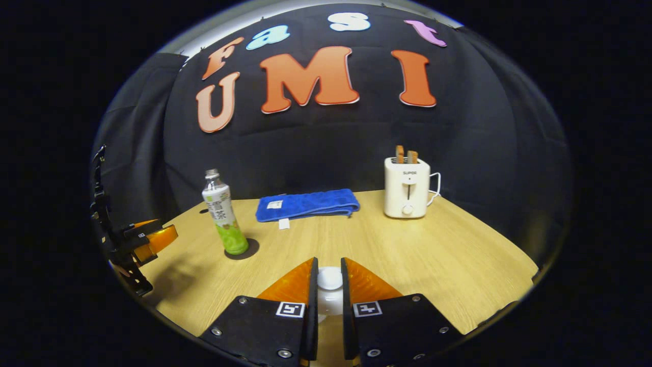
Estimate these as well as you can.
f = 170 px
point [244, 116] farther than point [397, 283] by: 36.0 cm
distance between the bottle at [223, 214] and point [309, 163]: 45.5 cm
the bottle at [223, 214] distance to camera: 29.6 cm
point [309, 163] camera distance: 68.7 cm
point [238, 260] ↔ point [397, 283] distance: 33.8 cm
